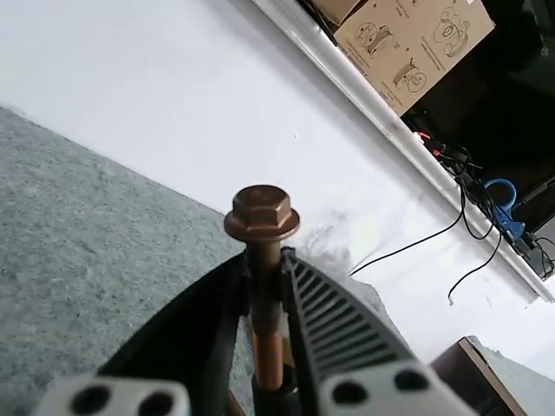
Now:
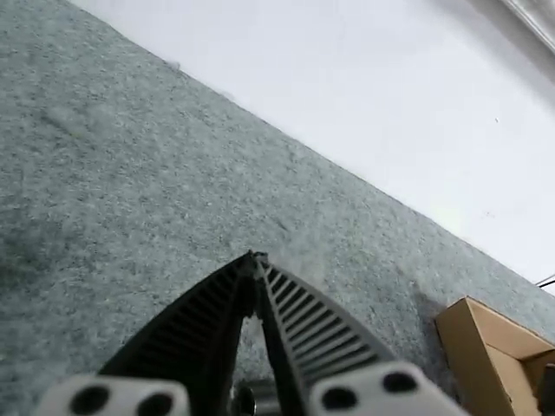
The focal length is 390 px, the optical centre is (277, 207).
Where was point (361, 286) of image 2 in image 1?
hidden
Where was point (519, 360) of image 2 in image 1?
hidden
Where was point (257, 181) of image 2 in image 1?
[56, 203]
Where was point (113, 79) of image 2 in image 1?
out of view
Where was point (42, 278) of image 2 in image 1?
out of view
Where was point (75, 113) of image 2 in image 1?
out of view
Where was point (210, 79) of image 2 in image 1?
out of view
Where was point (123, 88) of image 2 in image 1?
out of view
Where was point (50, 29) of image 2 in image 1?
out of view
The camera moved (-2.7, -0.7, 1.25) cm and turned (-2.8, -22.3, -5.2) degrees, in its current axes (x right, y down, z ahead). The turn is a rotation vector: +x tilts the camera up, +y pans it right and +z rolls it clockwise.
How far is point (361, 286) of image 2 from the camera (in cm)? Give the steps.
Same point in image 1: hidden, so can't triangulate
Estimated depth ≈ 35.2 cm
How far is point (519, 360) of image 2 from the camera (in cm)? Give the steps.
Same point in image 1: hidden, so can't triangulate
Estimated depth ≈ 42.6 cm
